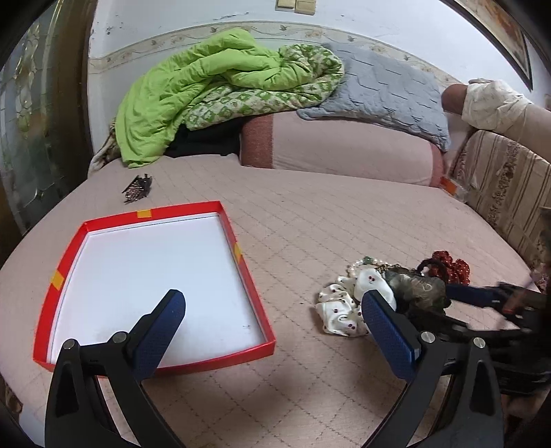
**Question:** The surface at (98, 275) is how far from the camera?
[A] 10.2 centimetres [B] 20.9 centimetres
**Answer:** B

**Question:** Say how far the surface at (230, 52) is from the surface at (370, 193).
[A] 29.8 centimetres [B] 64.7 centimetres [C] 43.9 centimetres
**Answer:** B

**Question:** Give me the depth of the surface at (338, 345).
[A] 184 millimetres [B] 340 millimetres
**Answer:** A

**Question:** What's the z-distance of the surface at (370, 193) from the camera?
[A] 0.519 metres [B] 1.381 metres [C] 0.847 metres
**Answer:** A

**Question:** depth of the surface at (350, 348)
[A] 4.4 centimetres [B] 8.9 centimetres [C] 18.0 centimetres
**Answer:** C

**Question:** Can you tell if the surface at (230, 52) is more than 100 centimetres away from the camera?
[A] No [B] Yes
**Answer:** A

